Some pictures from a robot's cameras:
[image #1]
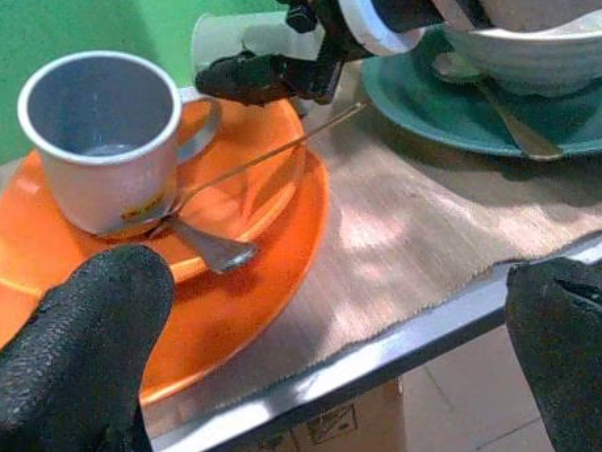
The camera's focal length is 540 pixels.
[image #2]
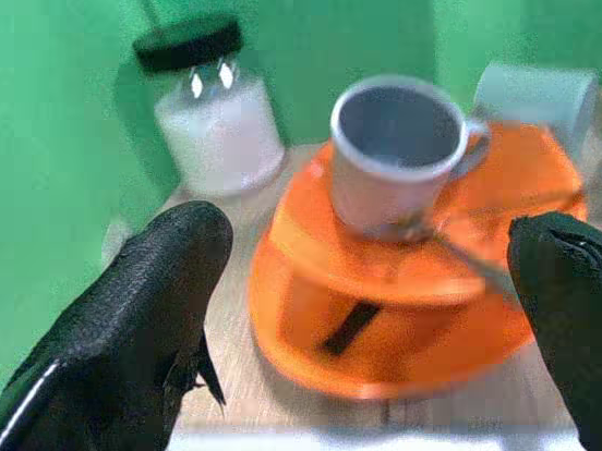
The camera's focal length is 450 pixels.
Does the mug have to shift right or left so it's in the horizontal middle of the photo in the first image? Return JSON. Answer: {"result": "right"}
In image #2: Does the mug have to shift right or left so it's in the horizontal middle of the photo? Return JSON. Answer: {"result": "left"}
